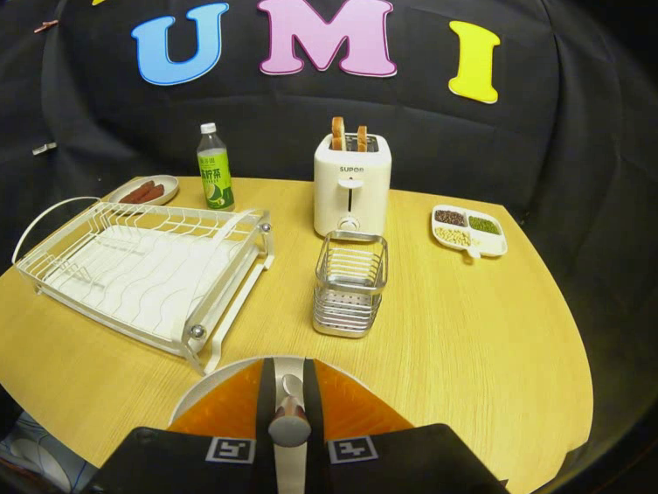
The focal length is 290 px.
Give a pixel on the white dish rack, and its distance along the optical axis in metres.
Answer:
(145,274), 0.385 metres

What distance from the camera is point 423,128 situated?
2.265 ft

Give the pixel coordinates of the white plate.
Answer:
(202, 391)

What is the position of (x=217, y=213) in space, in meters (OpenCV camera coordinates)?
(-0.177, -0.062, 0.428)

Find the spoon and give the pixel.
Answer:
[288, 423]

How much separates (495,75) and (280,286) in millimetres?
843

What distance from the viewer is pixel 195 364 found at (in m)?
0.250

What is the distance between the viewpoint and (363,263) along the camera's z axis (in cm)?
37.9

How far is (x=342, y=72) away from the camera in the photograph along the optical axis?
596mm

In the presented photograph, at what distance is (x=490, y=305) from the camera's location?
373 mm

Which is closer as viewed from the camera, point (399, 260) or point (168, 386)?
point (168, 386)

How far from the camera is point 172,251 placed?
43.9cm

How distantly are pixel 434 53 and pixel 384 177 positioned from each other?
1.689 ft

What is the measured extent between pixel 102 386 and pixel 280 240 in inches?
15.43

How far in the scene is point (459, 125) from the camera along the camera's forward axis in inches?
26.51

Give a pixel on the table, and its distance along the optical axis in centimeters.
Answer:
(469, 342), 32.1 centimeters

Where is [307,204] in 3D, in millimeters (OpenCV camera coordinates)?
(-46, -107, 618)

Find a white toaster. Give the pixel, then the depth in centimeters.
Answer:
[351, 184], 41.1 centimeters

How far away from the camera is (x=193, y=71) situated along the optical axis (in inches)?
22.66

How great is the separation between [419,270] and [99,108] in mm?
1092

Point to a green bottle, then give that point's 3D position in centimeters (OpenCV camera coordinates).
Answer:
[215,170], at (-21.6, -17.3, 50.4)

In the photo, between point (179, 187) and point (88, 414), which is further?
point (179, 187)

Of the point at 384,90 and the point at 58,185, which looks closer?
the point at 384,90
